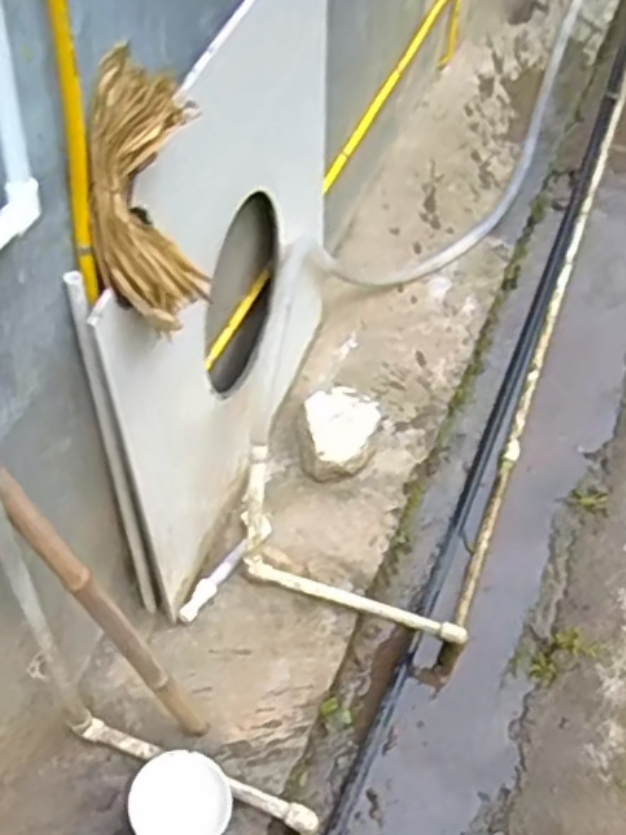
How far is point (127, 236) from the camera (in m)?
0.960
